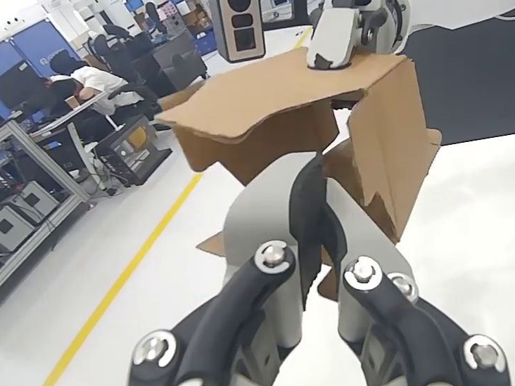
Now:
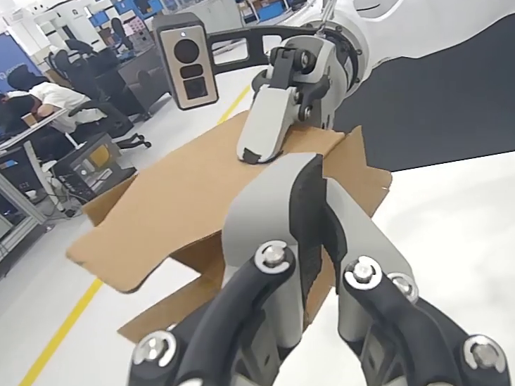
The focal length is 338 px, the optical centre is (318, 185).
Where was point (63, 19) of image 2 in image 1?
[100, 4]
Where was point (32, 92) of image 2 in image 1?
[74, 76]
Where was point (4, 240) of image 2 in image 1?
[51, 216]
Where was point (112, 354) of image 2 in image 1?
[152, 323]
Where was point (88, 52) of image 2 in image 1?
[125, 36]
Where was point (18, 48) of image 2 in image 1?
[58, 34]
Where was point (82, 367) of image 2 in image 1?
[124, 335]
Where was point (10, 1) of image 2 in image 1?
out of view
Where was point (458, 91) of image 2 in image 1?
[498, 68]
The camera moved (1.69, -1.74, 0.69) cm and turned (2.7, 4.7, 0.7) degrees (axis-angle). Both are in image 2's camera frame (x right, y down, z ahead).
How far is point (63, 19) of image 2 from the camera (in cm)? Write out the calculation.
In image 1: (100, 4)
Lens distortion: too large to triangulate
Estimated depth: about 369.4 cm
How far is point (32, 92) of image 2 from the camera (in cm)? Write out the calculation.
In image 1: (74, 76)
Lens distortion: too large to triangulate
Estimated depth: about 271.9 cm
